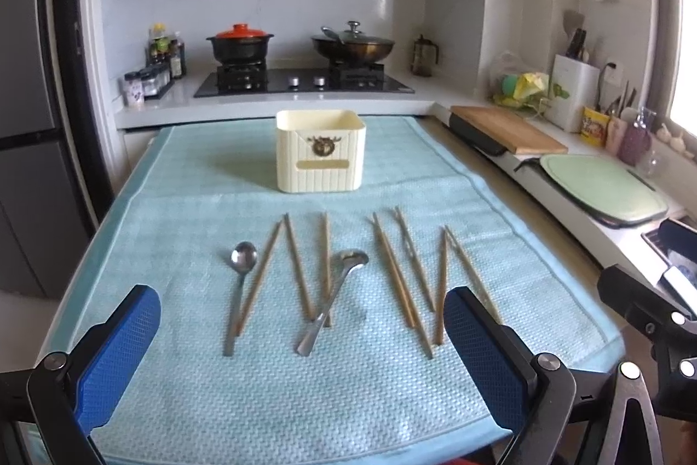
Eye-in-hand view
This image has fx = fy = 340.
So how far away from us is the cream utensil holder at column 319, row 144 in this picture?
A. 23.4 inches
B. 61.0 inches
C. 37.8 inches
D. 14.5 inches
A
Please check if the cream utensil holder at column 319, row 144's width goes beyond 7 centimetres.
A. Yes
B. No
A
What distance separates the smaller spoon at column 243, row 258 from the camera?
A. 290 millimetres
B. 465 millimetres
B
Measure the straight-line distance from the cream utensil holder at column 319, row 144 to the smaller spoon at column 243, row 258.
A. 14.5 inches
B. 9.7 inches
B
